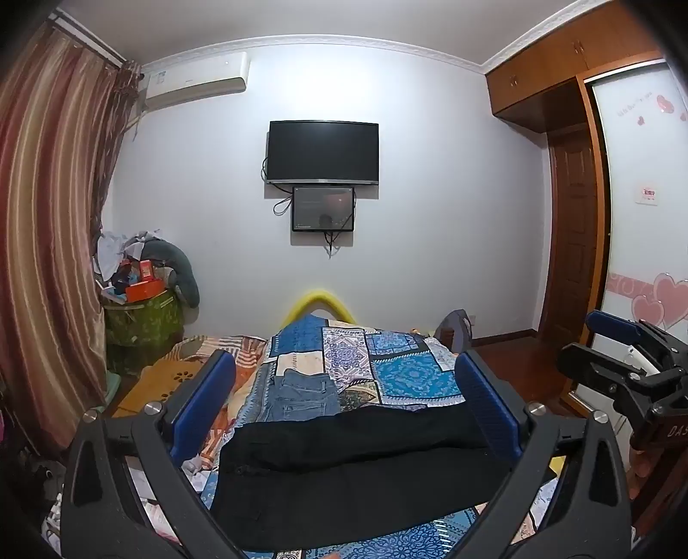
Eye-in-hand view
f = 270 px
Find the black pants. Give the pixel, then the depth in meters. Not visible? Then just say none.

(x=353, y=469), 0.368 m

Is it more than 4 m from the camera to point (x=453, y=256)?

no

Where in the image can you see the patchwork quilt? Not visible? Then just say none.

(x=409, y=374)

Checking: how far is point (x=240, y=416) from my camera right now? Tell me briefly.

About 0.577 m from the camera.

